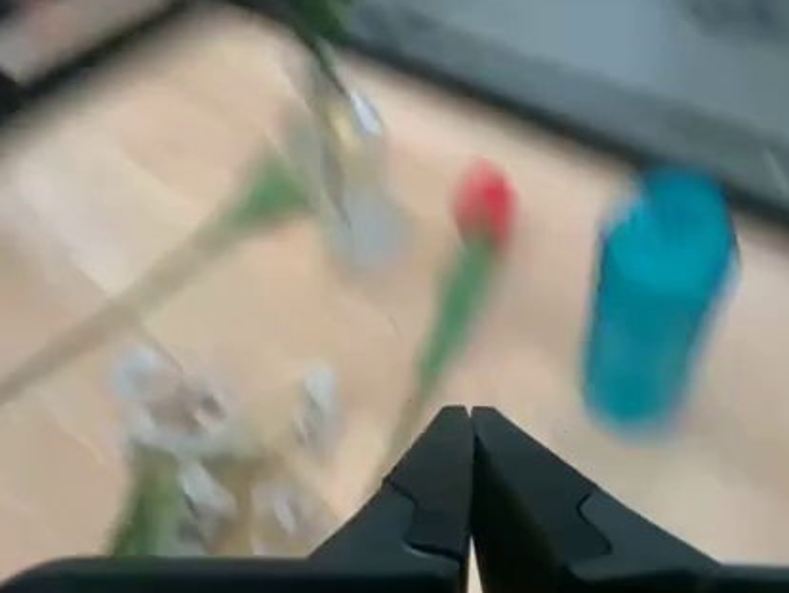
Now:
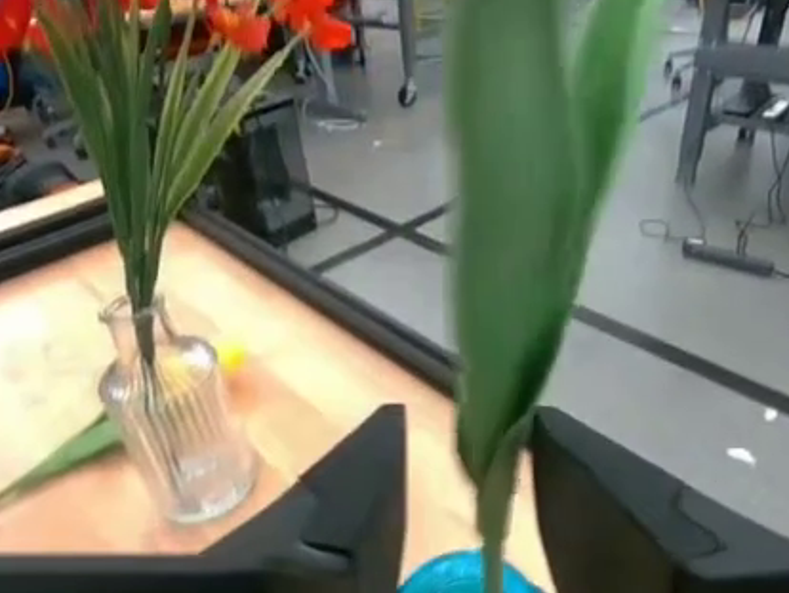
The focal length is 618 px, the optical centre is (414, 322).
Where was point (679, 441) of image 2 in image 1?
hidden
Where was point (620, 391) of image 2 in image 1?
hidden
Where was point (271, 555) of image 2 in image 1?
on the gripper
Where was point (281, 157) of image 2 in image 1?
out of view
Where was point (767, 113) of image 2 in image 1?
out of view
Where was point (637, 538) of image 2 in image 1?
on the gripper
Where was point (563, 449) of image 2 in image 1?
on the gripper
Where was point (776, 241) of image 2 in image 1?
out of view
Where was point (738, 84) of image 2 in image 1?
out of view
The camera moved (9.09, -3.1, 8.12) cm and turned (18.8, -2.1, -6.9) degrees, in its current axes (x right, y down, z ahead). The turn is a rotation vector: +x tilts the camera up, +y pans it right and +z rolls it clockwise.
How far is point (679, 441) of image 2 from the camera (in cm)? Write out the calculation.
In image 1: hidden, so can't triangulate
Estimated depth ≈ 144.9 cm
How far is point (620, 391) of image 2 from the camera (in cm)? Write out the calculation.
In image 1: hidden, so can't triangulate
Estimated depth ≈ 160.3 cm
